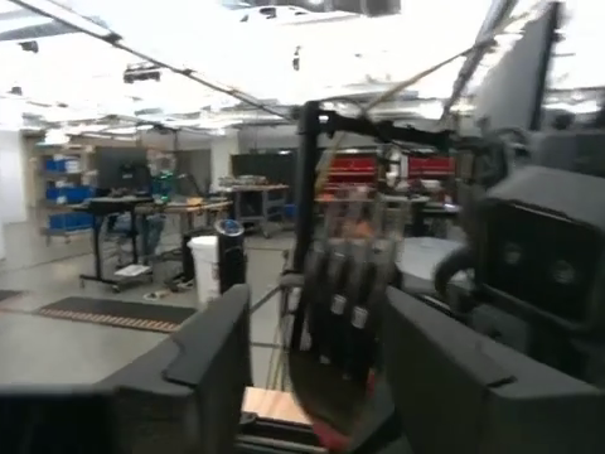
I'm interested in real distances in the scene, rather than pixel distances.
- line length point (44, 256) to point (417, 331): 5.98 m
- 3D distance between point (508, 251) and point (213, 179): 5.63 m
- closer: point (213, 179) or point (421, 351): point (421, 351)
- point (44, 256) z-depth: 5.02 m
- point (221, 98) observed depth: 5.44 m
